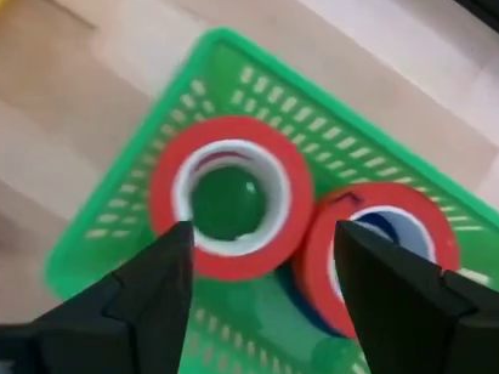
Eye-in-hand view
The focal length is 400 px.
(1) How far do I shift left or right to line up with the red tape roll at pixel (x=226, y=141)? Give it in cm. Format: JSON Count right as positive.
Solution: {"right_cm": -1.4}
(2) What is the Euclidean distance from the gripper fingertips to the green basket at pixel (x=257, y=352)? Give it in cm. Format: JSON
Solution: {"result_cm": 10.6}
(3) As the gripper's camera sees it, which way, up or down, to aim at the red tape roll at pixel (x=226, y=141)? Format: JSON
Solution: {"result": "up"}
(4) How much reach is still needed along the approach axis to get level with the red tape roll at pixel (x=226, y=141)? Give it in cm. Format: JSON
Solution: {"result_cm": 4.7}
